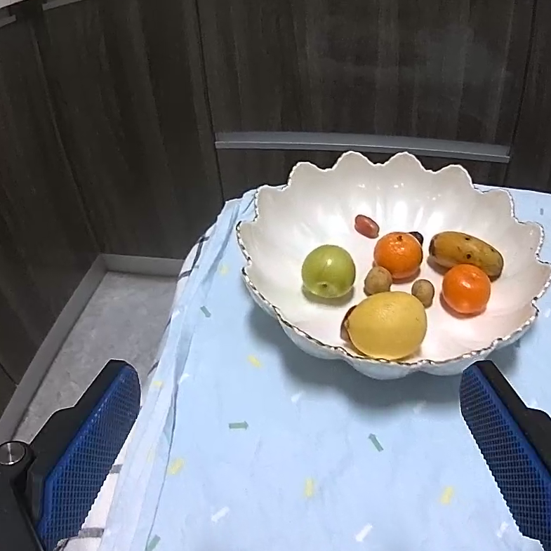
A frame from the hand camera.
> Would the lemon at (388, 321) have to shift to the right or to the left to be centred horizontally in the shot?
Left
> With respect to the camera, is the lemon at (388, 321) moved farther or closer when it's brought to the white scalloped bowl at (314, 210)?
Farther
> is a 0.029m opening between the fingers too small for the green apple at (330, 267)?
Yes
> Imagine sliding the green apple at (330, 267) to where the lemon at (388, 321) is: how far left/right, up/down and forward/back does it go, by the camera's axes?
0.039m right, 0.037m down, 0.060m back
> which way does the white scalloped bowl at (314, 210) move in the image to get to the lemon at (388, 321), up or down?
Down
